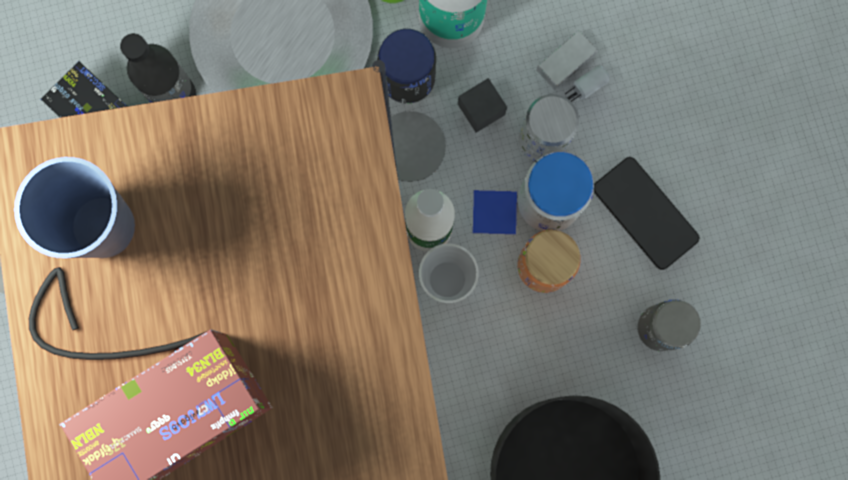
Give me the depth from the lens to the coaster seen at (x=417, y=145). 1.60 m
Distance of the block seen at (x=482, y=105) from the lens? 1.56 m
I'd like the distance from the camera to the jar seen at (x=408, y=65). 1.50 m
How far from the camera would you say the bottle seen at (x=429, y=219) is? 1.39 m
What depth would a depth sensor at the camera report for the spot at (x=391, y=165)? 0.95 m
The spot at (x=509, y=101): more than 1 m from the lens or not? yes
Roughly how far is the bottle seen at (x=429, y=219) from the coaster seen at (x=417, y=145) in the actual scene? 0.23 m
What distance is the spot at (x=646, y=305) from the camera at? 1.58 m
